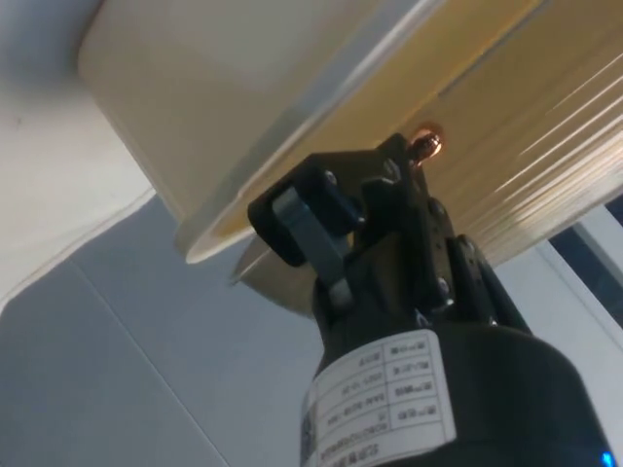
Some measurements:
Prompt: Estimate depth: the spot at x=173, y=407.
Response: Roughly 1.36 metres.

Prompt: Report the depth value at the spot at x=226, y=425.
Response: It's 1.36 metres away.

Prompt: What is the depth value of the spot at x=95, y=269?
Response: Its depth is about 1.38 metres.

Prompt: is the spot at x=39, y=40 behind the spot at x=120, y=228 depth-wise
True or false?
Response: false

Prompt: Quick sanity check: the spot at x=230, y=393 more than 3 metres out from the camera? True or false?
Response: false

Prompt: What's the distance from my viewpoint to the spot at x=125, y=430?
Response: Looks like 1.36 metres.

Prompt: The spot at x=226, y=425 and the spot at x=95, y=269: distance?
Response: 0.47 metres or so.

